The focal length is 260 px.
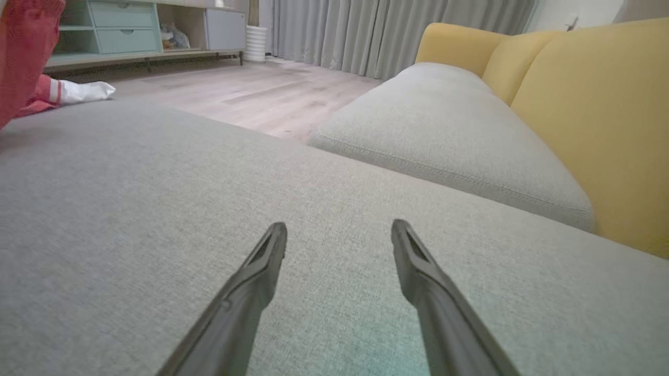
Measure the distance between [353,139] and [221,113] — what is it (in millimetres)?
1280

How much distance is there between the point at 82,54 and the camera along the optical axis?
1518 mm

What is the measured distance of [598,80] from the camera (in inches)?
23.31

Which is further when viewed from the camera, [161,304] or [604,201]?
[604,201]

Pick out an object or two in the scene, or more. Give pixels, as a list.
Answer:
- garment [25,53]

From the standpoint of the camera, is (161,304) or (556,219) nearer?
(161,304)

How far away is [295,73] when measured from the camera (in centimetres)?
278.7

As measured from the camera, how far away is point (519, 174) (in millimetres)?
436

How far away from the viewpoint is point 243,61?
2.951m

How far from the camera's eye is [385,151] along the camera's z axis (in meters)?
0.468

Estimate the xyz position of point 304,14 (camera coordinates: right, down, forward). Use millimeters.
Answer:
(-389, -2481, 3231)

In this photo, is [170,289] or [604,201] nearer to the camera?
[170,289]

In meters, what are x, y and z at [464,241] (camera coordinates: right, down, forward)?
(0.104, 0.025, 0.205)

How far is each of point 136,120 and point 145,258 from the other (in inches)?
10.59

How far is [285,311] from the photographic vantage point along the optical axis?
0.134m

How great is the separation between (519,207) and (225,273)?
45.8 centimetres

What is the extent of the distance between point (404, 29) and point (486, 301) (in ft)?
11.865

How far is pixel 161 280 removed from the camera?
0.140m
